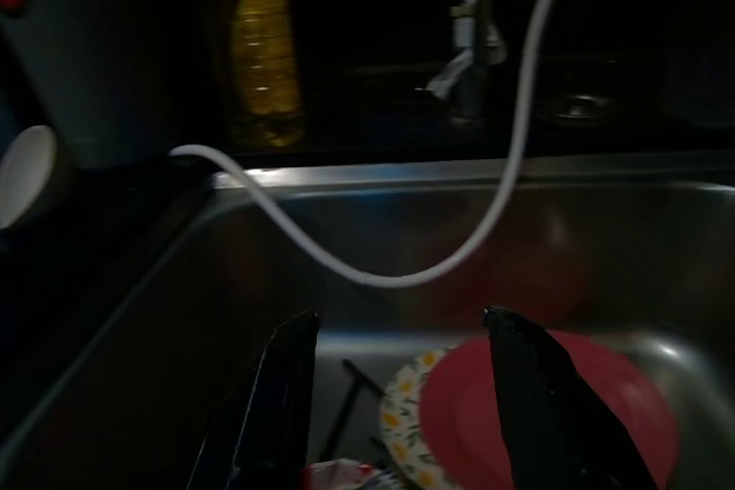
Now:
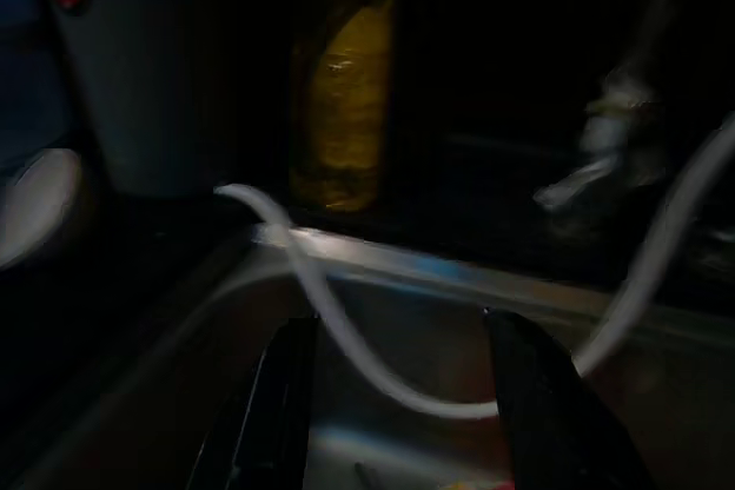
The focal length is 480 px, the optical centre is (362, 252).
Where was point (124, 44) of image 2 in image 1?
[66, 35]
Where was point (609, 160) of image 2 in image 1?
[469, 51]
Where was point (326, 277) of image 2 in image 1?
[281, 201]
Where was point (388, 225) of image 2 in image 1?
[321, 149]
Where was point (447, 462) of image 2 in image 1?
[417, 339]
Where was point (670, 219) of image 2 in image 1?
[526, 82]
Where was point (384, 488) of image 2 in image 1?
[371, 371]
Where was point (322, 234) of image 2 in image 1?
[270, 169]
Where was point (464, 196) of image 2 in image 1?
[378, 117]
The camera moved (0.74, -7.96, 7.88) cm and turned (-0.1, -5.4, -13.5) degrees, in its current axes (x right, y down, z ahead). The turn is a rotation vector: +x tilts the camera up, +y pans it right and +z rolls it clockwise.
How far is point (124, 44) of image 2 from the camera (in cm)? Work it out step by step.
Match in image 1: (66, 35)
Lens distortion: small
With the camera's turn undone = (66, 35) rotated by (0.1, 5.4, 13.5) degrees = (180, -11)
Disparity in x = 180 − 124 = 56 px
Pixels from centre = 180 − 362 = -182 px
Depth = (focal length × move right − pixels from centre × move ahead) ÷ disparity = (480 × 0.74 − (-182) × 7.88) ÷ 56 = (355.2 − (-1434.16)) ÷ 56 = 1789.36 ÷ 56 = 32.0 cm
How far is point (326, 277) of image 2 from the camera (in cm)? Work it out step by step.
Match in image 1: (281, 201)
Lens distortion: small
With the camera's turn undone = (281, 201) rotated by (0.1, 5.4, 13.5) degrees = (341, 189)
Disparity in y = 189 − 277 = -88 px
Pixels from centre = 189 − 252 = -63 px
Depth = (focal length × move down − pixels from centre × move ahead) ÷ disparity = (480 × (-7.96) − (-63) × 7.88) ÷ (-88) = (-3820.8 − (-496.44)) ÷ (-88) = -3324.36 ÷ (-88) = 37.8 cm
